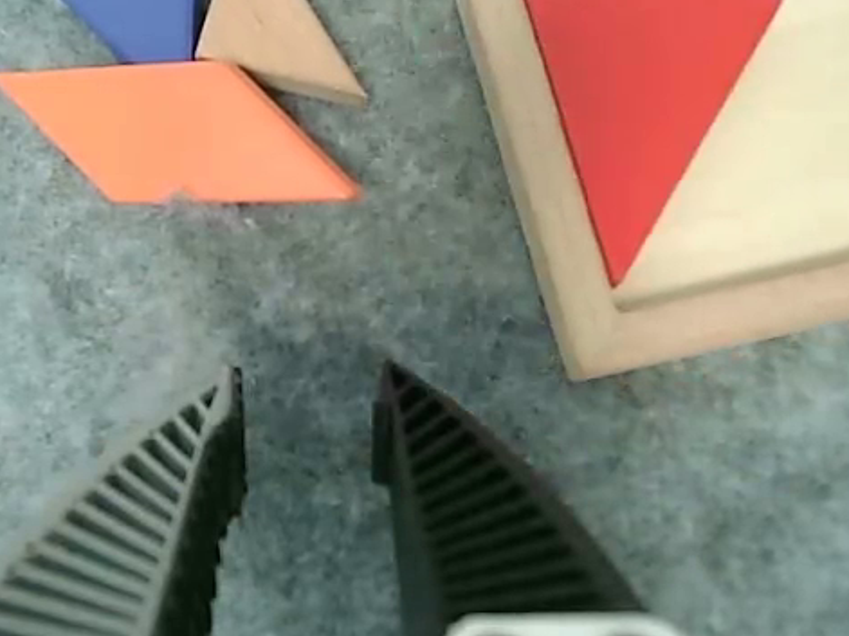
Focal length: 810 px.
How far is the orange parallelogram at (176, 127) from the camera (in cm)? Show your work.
Real size ≈ 2.4 cm
Edge pixels: (176, 62), (176, 197)
Apparent size = 197 - 62 = 135 px
Distance = focal length · real size / apparent size = 810 · 2.4 / 135 = 14.4 cm
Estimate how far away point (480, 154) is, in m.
0.15
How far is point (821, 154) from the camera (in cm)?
14.8
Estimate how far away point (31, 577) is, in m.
0.09
